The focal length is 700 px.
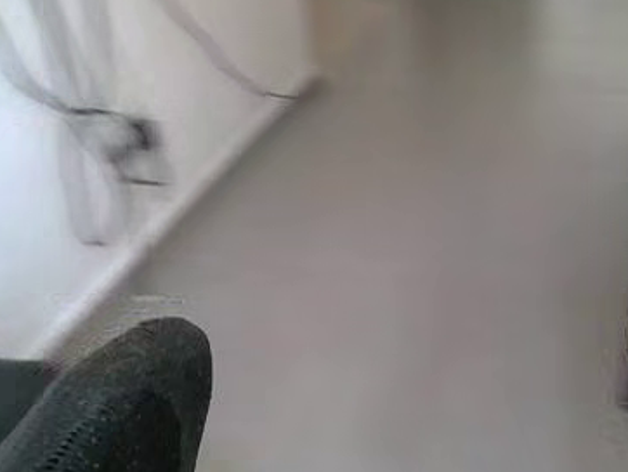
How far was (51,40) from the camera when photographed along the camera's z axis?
1.19 meters

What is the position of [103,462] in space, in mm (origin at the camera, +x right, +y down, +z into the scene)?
(-20, 22, 70)

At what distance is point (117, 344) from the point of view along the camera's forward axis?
0.301 ft

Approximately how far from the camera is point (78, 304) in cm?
131.9

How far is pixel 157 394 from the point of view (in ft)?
0.26

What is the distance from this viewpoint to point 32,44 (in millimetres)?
1160

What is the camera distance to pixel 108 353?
0.291 ft

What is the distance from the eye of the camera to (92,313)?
1.35 metres

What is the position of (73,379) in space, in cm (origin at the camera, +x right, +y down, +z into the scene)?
(-2.7, 1.6, 8.1)

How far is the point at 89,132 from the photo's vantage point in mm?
1296

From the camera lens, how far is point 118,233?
1.40 meters
